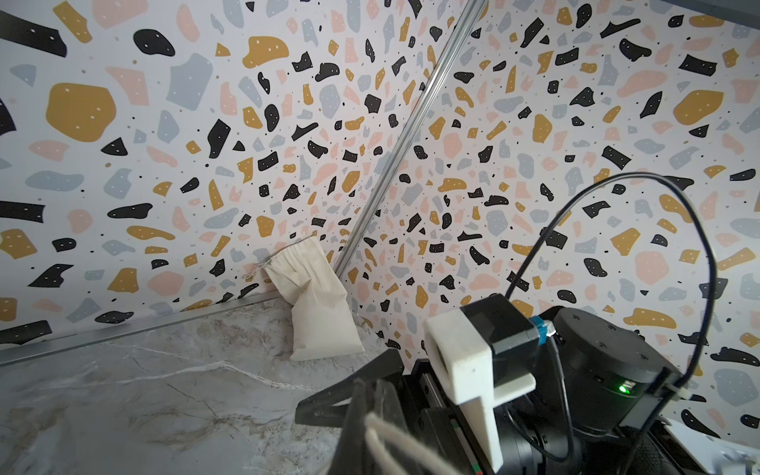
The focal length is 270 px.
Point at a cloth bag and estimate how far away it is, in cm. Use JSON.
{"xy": [299, 271], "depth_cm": 66.7}
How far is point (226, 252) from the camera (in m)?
0.55
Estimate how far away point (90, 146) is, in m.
0.32
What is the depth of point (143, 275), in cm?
45.0
